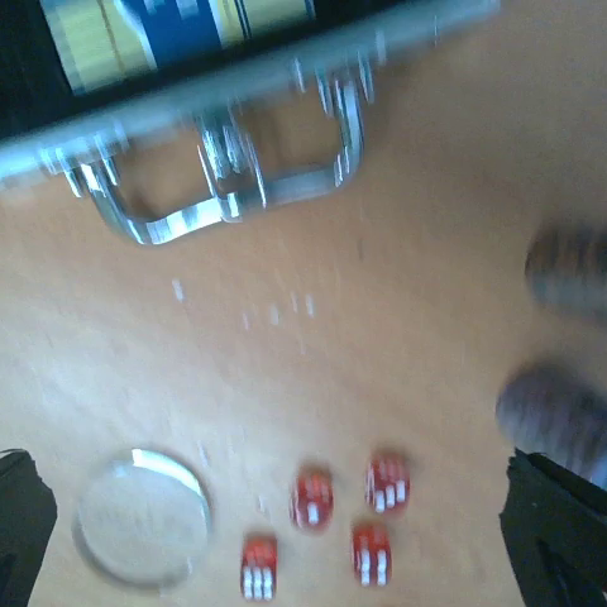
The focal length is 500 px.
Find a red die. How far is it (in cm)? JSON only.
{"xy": [258, 569], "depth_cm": 21.6}
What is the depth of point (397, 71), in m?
0.195
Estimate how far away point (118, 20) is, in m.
0.172
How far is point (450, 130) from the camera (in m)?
0.198
